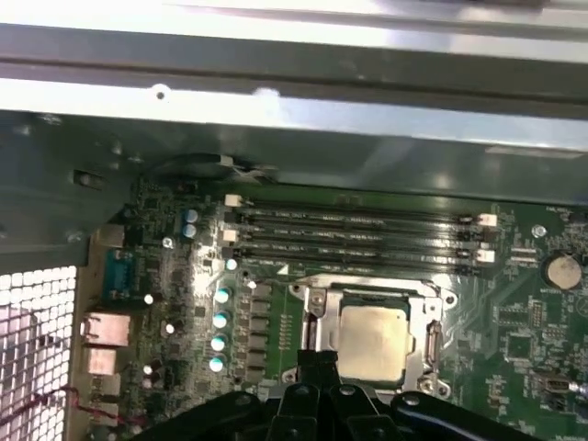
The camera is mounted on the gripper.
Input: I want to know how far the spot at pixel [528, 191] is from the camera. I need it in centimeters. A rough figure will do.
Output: 19 cm.
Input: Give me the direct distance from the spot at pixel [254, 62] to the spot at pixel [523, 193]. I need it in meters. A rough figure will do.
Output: 0.18 m.
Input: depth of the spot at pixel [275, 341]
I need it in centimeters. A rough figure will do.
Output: 22 cm.
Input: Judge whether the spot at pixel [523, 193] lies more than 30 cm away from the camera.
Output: No.
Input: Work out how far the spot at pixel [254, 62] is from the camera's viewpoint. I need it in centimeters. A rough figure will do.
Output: 8 cm.
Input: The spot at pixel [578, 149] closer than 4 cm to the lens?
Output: No.
